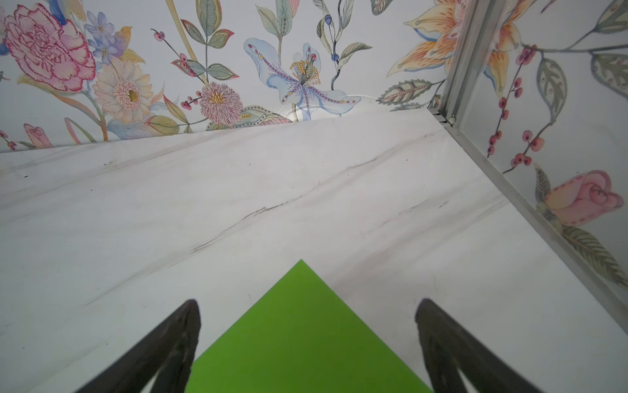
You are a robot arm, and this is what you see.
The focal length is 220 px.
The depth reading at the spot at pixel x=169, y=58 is 16.5 in.
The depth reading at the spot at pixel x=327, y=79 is 17.2 in.
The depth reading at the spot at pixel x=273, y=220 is 10.5 in.
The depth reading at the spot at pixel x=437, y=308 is 3.2 in.
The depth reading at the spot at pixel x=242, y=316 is 7.6 in.
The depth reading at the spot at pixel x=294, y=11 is 14.6 in.
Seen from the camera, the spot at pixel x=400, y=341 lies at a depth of 6.6 in.
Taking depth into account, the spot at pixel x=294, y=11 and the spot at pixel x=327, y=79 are 4.7 in apart.
